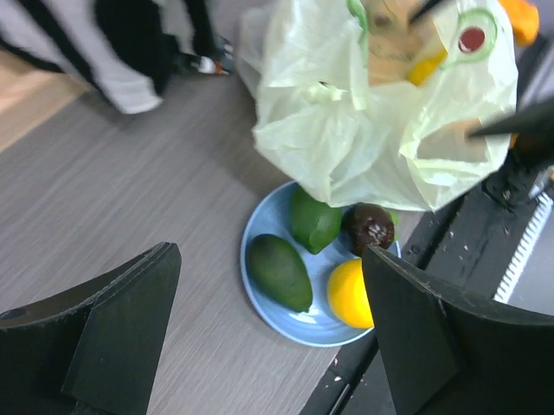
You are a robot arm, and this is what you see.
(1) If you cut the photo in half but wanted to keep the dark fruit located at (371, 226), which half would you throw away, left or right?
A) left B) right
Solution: A
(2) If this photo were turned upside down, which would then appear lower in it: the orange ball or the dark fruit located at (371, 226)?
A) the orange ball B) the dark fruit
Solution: B
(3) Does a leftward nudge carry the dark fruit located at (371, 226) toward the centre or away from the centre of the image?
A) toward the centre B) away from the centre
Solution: A
